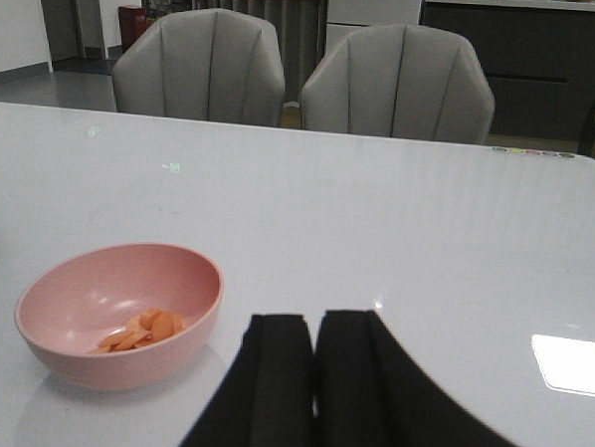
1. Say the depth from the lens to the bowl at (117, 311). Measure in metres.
Looks like 0.390 metres.
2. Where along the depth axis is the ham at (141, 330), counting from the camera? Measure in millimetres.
Maybe 373 millimetres.
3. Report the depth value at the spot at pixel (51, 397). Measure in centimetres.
It's roughly 33.3 centimetres from the lens.
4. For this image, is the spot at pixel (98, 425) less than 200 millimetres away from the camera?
Nope.
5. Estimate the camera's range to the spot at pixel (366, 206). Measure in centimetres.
62.1 centimetres or so.
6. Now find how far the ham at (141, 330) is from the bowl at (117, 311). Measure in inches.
roughly 1.2 inches
